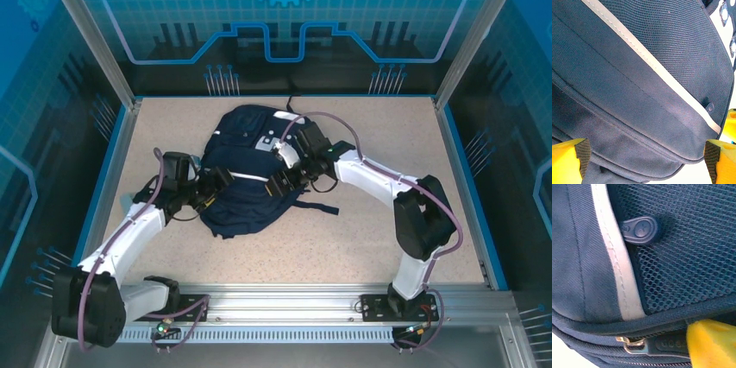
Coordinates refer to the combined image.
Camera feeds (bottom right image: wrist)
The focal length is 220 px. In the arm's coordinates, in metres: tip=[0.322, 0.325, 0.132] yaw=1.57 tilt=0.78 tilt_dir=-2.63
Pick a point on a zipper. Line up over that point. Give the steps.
Zipper: at (651, 346)
Going straight down, the gripper lands at: (618, 328)
Error right in the picture ≈ 0.011 m
Error up in the picture ≈ -0.008 m
Picture right, in the arm's axes = (cos(yaw), sin(yaw)) = (cos(1.57), sin(1.57)) = (0.001, 1.000)
Picture up, in the arm's axes = (-sin(yaw), cos(yaw)) = (-1.000, 0.001)
Move = error right * picture right + error up * picture up = 0.011 * (0.001, 1.000) + (-0.008) * (-1.000, 0.001) = (0.008, 0.011) m
Target = tip + move = (0.322, 0.325) + (0.008, 0.011) = (0.330, 0.336) m
Length of the move = sqrt(0.008^2 + 0.011^2) = 0.014 m
Already lined up (within 0.02 m)? 0.014 < 0.02, so yes
